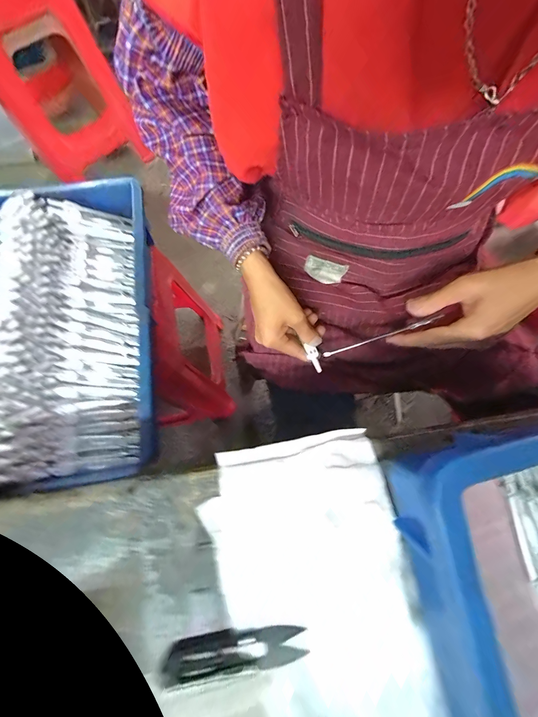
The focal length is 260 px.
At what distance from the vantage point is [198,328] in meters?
0.895

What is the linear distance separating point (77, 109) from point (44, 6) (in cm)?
40.7

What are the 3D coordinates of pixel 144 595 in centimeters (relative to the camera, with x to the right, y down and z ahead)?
(-9.5, 18.0, 20.1)

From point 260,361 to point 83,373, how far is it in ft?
0.831

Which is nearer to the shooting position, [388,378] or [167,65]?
[167,65]

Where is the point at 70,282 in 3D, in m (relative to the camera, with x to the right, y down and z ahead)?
(-0.300, -0.115, 0.400)

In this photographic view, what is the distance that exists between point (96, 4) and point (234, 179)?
1.715 metres

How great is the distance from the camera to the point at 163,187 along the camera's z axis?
3.413 ft

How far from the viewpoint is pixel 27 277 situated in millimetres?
351

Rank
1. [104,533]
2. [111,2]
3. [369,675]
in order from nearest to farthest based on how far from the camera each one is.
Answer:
[369,675]
[104,533]
[111,2]

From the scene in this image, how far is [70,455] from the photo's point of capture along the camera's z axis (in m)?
0.344

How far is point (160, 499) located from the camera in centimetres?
21.6

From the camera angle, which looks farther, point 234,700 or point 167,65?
point 167,65

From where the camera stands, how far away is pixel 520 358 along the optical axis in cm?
36.6

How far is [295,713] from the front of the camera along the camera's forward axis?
0.185 m

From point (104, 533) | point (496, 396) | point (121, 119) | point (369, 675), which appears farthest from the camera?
point (121, 119)

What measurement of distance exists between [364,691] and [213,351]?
0.681 metres

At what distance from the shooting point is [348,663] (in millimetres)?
180

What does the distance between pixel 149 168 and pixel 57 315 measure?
977mm

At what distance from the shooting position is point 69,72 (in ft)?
2.986

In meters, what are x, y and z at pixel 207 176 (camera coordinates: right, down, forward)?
(-0.063, -0.185, 0.269)

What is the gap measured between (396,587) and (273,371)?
0.268m
